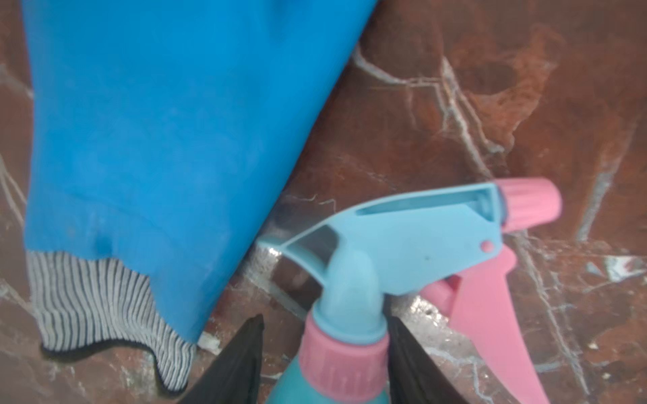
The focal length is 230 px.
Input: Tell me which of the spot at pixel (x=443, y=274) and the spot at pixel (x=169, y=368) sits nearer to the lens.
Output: the spot at pixel (x=443, y=274)
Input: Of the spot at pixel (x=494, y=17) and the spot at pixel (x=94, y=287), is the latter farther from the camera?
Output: yep
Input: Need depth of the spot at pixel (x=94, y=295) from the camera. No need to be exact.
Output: roughly 0.09 metres
